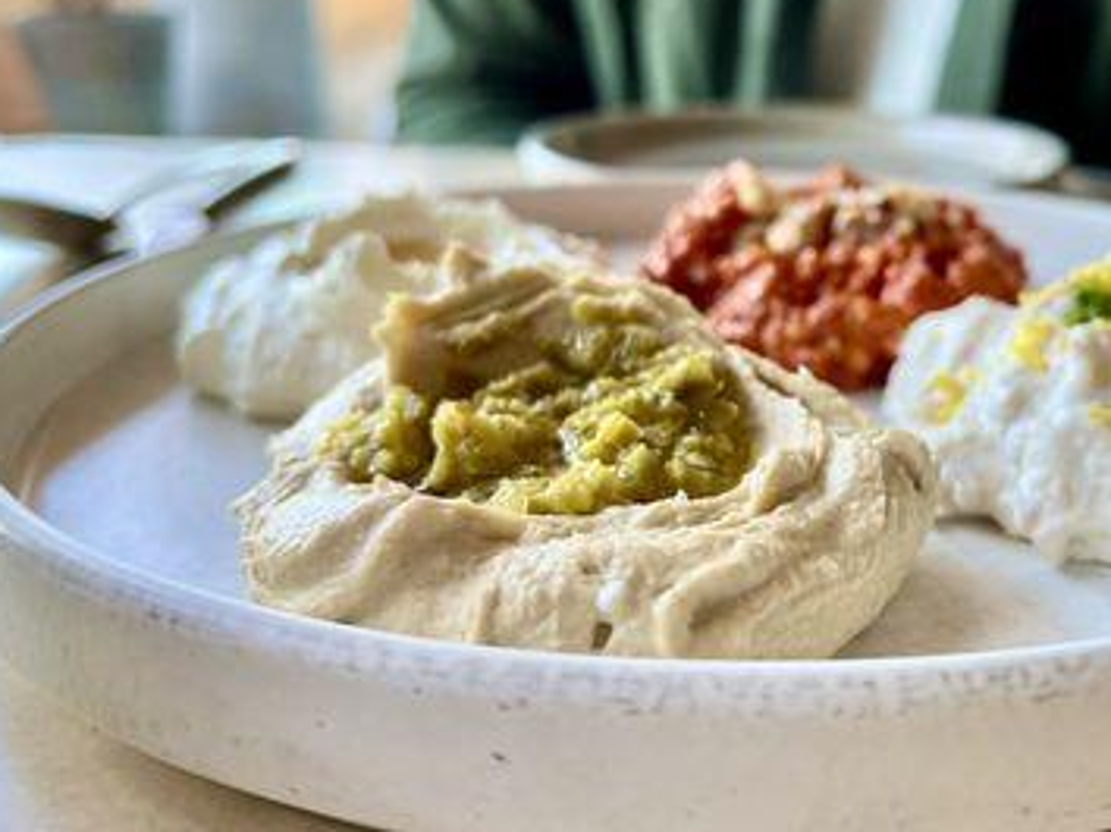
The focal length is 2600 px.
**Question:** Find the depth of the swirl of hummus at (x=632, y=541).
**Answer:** 376 millimeters

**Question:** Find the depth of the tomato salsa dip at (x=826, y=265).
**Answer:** 497 millimeters

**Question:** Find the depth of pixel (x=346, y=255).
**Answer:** 474 millimeters

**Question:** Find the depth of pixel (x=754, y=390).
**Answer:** 417 millimeters

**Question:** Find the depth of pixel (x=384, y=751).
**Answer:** 348 millimeters

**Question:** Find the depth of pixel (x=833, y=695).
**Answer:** 343 millimeters

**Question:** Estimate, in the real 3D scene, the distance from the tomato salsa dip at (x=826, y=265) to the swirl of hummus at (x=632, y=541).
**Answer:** 132 millimeters

